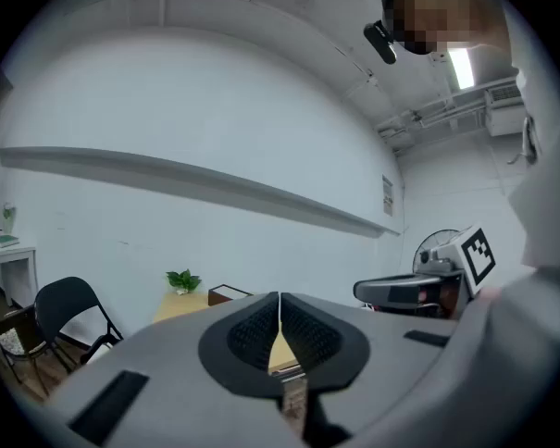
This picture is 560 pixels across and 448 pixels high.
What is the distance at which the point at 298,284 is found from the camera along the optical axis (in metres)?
1.174

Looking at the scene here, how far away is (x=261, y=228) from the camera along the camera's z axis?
3.403ft

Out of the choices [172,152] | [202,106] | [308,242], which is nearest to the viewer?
[172,152]

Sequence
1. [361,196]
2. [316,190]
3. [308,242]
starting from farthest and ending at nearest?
1. [361,196]
2. [308,242]
3. [316,190]

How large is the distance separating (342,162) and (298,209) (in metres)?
0.710

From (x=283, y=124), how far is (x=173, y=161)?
85.3cm

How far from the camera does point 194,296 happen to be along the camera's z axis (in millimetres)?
736

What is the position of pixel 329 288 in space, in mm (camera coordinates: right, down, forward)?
(531, 686, 1363)

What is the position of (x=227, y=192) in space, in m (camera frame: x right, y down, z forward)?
(-0.369, -0.224, 0.929)

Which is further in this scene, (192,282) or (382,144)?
(382,144)

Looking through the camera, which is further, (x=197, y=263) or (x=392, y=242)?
(x=392, y=242)

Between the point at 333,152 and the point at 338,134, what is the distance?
30.8 centimetres

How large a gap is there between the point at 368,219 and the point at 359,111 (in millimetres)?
1805

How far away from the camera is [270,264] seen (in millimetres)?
1059

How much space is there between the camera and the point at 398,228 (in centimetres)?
207.1

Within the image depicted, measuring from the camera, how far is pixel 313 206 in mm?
1288

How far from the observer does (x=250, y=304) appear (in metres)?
0.094

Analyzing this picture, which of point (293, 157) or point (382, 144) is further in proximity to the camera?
point (382, 144)

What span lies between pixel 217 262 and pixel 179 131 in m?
0.863

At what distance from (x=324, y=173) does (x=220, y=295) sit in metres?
1.199

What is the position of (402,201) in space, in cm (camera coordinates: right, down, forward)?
(243.9, -45.1, 225.1)

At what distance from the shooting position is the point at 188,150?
665 millimetres

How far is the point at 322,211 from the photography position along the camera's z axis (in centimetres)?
134.9
